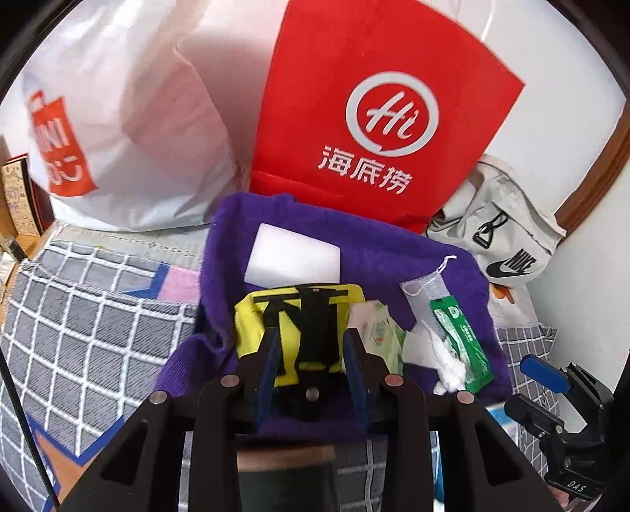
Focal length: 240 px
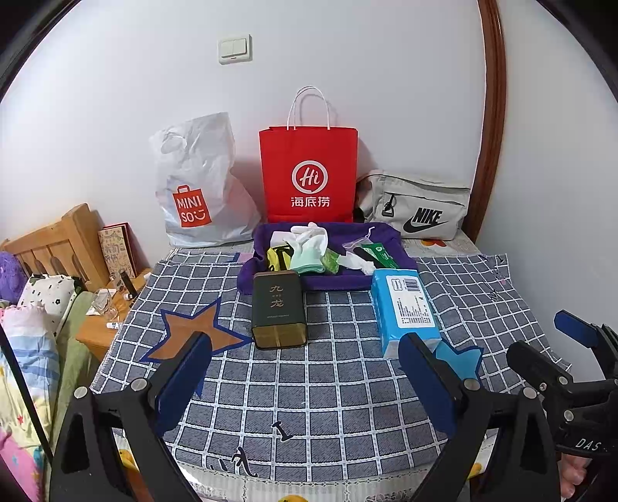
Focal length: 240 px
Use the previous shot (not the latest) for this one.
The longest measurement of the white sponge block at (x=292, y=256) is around 8.0 cm.
